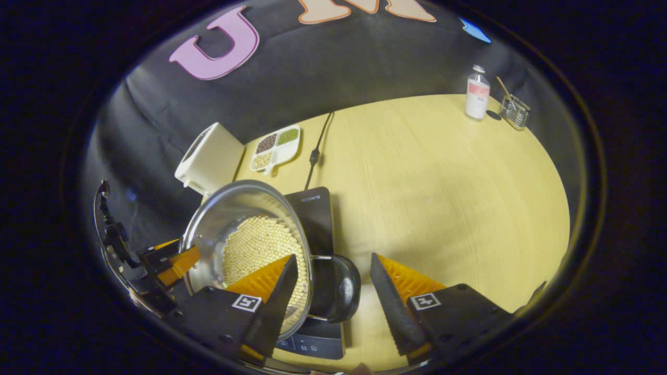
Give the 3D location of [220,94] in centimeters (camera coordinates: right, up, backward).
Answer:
(-30.2, 29.3, -28.8)

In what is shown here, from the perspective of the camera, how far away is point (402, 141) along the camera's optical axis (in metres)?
0.333

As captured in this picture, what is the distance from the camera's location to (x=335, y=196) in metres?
0.312

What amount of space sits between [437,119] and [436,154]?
15.1 cm

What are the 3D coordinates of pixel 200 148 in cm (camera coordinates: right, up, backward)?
(-33.9, 12.4, -30.8)

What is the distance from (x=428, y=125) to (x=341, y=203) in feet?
1.004

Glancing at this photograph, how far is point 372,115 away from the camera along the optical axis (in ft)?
1.359

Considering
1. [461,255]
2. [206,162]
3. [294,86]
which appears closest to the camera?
[461,255]

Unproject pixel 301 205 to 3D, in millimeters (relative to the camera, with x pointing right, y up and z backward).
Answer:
(-50, -24, -249)

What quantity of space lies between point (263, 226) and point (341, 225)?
12.7 cm

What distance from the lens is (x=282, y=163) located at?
0.401m

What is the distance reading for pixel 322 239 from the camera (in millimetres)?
214

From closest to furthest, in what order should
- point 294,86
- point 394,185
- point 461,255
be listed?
point 461,255, point 394,185, point 294,86

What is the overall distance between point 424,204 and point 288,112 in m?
0.459

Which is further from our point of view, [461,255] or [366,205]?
[366,205]

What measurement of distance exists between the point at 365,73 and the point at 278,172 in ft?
1.268

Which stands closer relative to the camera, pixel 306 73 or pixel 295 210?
pixel 295 210

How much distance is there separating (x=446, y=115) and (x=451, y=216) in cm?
32.3

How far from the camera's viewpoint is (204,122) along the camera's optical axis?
34.2 centimetres

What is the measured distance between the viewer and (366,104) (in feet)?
1.495

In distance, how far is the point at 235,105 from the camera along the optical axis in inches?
13.66

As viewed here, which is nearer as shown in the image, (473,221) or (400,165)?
(473,221)

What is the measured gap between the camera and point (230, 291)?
7.3 centimetres
